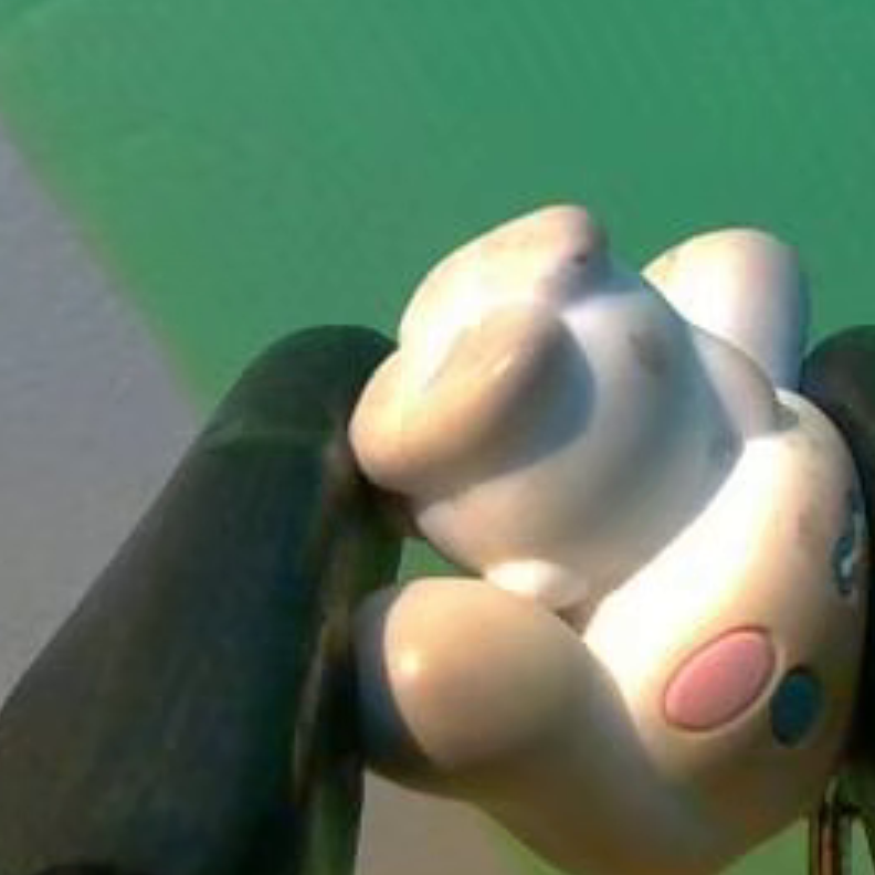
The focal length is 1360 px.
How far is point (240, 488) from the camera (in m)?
0.076
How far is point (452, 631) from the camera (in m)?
0.072
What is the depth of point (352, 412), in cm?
8.5
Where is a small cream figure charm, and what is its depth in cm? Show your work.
Pixel: (588, 422)
Endpoints: (440, 551), (865, 544)
Size in pixels = √((865 − 440)² + (551 − 544)²) = 425 px
Physical size ≈ 2.5 cm
Depth = focal length × physical size / size in pixels = 1360 × 2.5 / 425 = 8.0 cm
